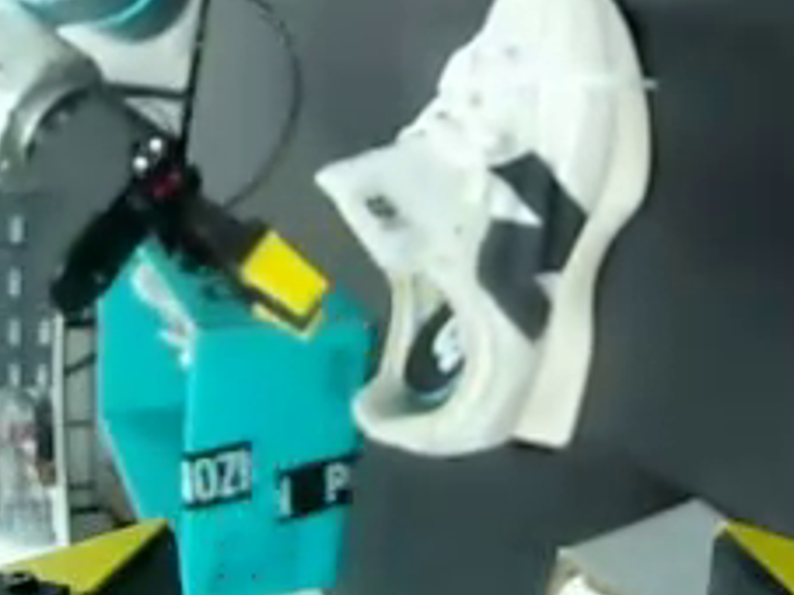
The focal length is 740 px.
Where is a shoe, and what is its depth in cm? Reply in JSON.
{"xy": [491, 211], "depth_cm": 37.8}
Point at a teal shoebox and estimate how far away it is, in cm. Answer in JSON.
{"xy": [225, 411], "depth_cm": 55.2}
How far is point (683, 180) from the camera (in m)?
0.37
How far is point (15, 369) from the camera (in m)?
2.71
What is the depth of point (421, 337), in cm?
41.9
